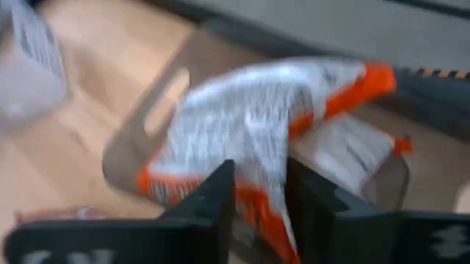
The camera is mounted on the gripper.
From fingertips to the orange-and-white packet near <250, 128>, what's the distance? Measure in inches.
0.8 in
